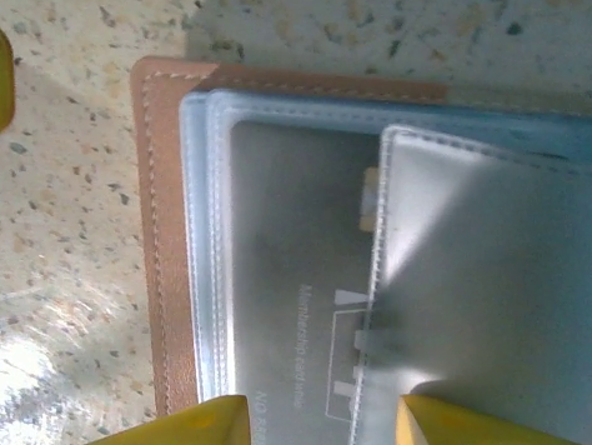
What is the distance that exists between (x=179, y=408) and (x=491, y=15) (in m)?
0.117

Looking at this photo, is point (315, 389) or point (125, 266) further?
point (125, 266)

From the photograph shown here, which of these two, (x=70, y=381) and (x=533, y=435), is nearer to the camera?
(x=533, y=435)

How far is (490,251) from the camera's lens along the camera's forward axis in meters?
0.073

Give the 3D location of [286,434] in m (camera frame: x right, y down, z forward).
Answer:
(-0.002, 0.046, 0.105)

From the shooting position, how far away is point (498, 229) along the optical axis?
7.1 cm

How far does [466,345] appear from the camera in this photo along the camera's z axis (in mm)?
79

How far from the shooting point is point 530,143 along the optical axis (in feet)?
0.230

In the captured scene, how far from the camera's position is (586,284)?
70 millimetres

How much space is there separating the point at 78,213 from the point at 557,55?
10.6cm

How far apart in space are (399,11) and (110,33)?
0.057m

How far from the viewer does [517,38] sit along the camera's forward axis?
78mm

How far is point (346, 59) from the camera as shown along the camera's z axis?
8.7 centimetres

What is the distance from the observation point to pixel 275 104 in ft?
0.267

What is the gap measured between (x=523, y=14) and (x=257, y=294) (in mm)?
66

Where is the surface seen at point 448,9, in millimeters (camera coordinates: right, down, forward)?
(25, -35, 79)

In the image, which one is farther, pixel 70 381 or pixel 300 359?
pixel 70 381
